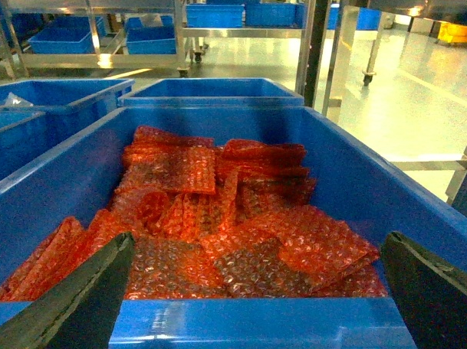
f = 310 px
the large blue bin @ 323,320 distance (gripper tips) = 6 centimetres
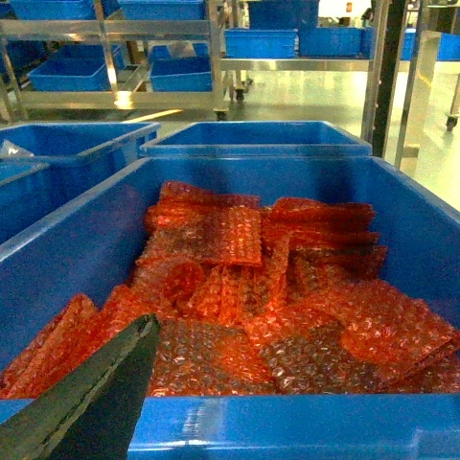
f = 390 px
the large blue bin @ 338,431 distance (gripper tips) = 5 centimetres
